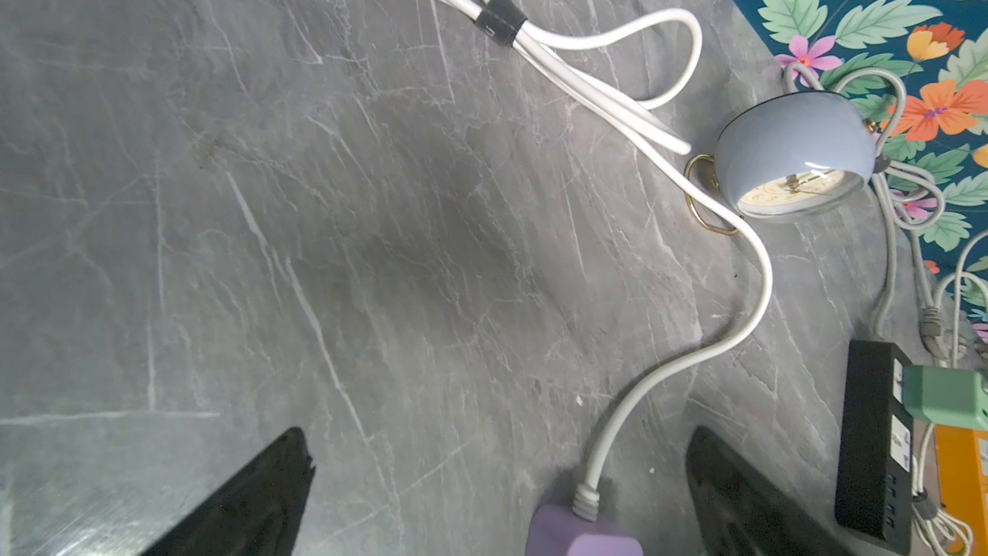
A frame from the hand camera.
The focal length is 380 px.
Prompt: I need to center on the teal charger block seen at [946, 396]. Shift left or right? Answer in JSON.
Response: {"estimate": "right"}

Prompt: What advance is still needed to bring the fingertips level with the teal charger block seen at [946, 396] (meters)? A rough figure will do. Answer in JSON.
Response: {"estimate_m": 0.16}

